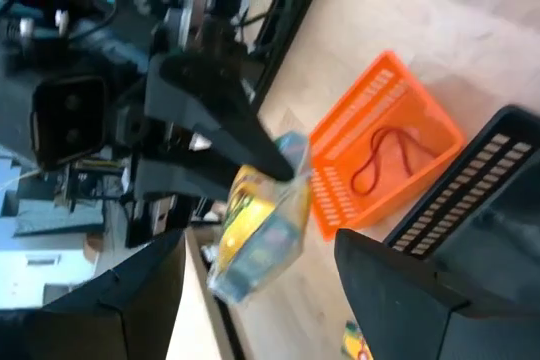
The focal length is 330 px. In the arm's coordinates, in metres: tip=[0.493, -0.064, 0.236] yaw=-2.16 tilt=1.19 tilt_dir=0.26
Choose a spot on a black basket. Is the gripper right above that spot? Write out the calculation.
Black basket: at (512, 136)
Where the gripper would land: (259, 239)
Gap right in the picture ≈ 0.009 m
Gap up in the picture ≈ 0.079 m
Picture right, in the arm's axes = (cos(yaw), sin(yaw)) = (cos(-2.16), sin(-2.16)) = (-0.556, -0.831)
Picture up, in the arm's axes = (-sin(yaw), cos(yaw)) = (0.831, -0.556)
Move = gap right × picture right + gap up × picture up = 0.009 × (-0.556, -0.831) + 0.079 × (0.831, -0.556) = (0.061, -0.051) m
New position = tip + move = (0.493, -0.064) + (0.061, -0.051) = (0.554, -0.115) m
Length of the move = √(0.061² + (-0.051)²) = 0.080 m
Lined up (within 0.02 m)? 0.080 ≥ 0.02, so no
